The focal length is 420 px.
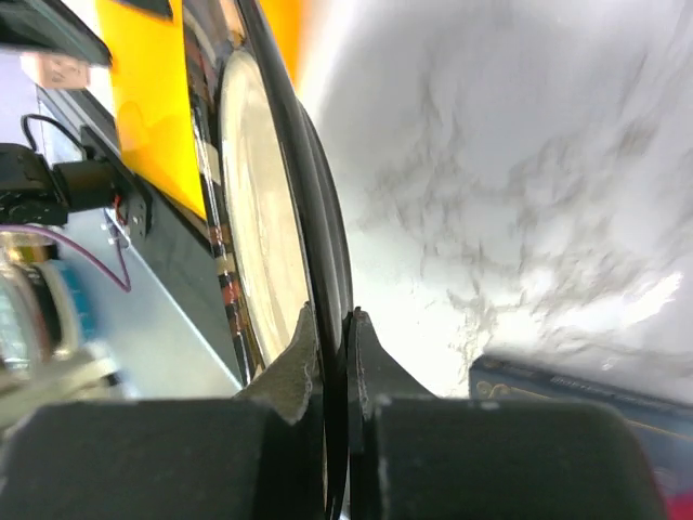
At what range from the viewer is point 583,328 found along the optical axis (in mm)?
217

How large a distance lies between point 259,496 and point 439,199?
23.4 cm

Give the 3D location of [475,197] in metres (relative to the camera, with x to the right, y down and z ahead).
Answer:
(0.074, -0.036, 0.238)

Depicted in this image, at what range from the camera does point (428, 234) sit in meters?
0.265

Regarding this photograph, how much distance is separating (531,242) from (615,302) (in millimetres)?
49

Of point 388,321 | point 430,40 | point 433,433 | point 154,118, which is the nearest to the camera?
point 433,433

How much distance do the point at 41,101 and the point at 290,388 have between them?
2.697 feet

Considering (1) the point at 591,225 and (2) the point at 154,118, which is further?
(2) the point at 154,118

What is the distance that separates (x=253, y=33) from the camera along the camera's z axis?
0.106m

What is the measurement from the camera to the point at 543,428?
3.3 cm

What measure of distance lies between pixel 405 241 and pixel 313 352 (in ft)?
0.606

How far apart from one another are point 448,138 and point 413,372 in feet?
0.531

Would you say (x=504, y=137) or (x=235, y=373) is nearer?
(x=504, y=137)

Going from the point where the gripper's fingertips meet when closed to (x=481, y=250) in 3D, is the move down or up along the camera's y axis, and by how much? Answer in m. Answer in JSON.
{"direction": "up", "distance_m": 0.027}

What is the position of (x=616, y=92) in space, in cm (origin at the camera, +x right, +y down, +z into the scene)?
(11.9, -7.4, 18.3)

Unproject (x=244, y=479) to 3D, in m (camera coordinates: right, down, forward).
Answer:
(-0.008, 0.017, 0.032)

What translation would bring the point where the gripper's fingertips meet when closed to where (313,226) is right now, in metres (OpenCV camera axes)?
(-0.005, -0.029, -0.048)

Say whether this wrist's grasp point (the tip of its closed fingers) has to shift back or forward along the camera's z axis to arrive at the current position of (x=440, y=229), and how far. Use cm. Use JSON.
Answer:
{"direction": "forward", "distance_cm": 11.0}

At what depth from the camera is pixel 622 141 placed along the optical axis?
0.186 meters

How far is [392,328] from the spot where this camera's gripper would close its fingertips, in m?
0.162

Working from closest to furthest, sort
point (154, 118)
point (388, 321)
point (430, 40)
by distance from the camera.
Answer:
point (430, 40) < point (388, 321) < point (154, 118)

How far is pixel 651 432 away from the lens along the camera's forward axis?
19.3 centimetres

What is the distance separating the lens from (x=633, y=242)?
0.632 feet

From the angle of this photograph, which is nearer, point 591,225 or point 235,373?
point 591,225

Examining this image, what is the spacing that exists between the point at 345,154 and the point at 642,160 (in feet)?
0.564

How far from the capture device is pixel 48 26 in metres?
0.214

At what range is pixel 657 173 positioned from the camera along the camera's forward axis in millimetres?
181
